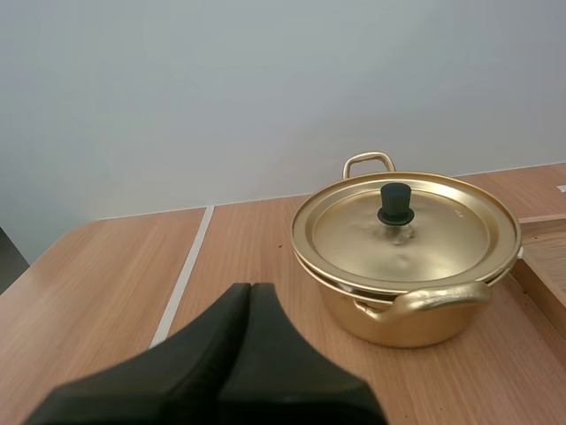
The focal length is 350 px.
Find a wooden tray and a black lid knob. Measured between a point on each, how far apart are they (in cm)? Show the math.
Wooden tray: pixel (539, 274), depth ≈ 26.9 cm
Black lid knob: pixel (393, 212), depth ≈ 26.2 cm
Difference across the image ≈ 12.8 cm
Depth difference = 26.9 - 26.2 = 0.7 cm
Distance = sqrt(difference across the image^2 + depth difference^2) = sqrt(12.8^2 + 0.7^2) = 12.8 cm
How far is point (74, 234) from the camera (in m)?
0.490
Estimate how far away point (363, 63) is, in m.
0.401
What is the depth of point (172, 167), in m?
0.473
